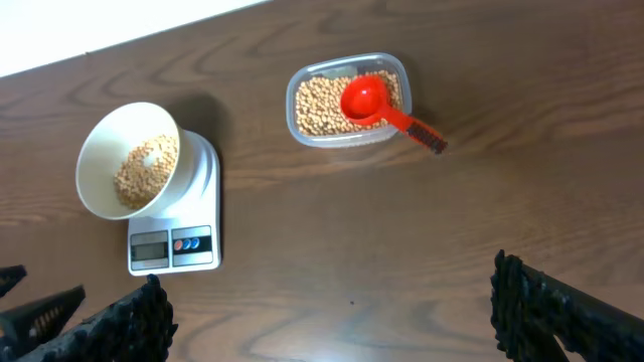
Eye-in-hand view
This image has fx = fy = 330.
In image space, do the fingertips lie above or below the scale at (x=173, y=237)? below
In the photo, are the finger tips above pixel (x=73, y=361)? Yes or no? yes
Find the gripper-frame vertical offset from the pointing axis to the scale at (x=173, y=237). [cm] down by 20.9 centimetres
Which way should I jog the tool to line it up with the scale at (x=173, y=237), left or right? left
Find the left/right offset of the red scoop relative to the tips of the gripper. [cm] right by 5.9 centimetres
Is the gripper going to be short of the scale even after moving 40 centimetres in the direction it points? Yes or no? no
